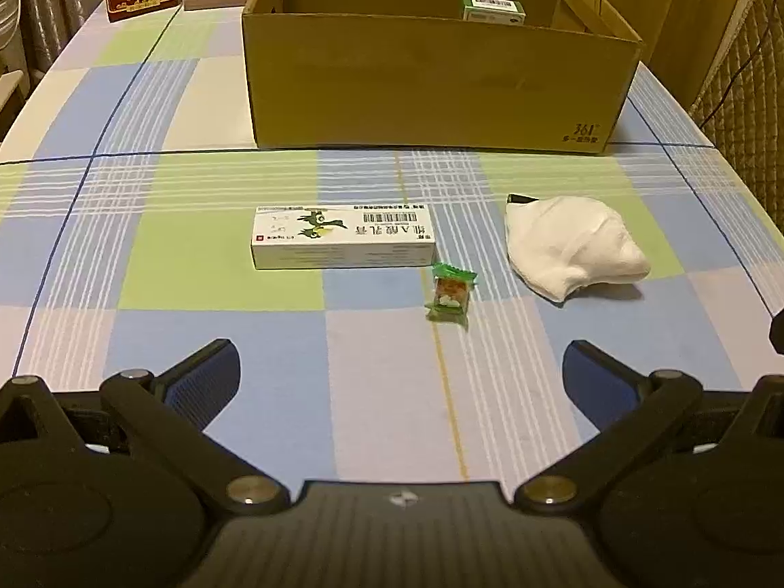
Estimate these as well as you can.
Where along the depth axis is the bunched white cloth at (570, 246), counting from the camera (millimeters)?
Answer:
336 millimeters.
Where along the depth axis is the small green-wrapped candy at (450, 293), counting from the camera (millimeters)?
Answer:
329 millimeters.
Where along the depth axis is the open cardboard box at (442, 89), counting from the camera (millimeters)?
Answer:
405 millimeters.
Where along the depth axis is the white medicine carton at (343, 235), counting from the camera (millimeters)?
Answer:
338 millimeters.
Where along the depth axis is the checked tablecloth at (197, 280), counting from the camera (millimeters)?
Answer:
331 millimeters.
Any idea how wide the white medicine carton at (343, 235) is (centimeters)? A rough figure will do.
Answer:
4 centimeters.
